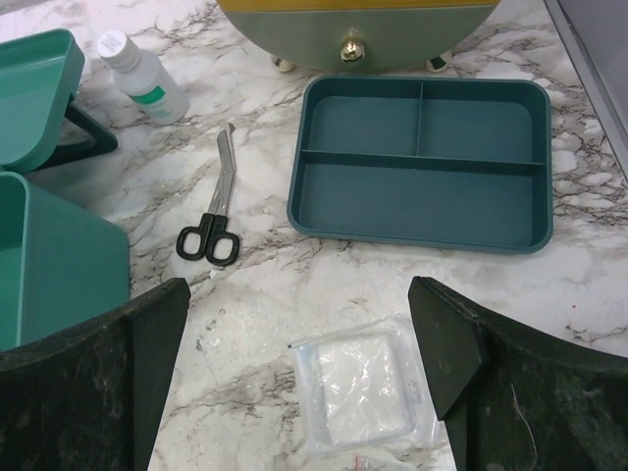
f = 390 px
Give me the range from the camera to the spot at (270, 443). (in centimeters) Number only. 31.8
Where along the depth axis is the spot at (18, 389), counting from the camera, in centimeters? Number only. 6.3
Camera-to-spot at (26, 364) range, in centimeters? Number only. 7.2
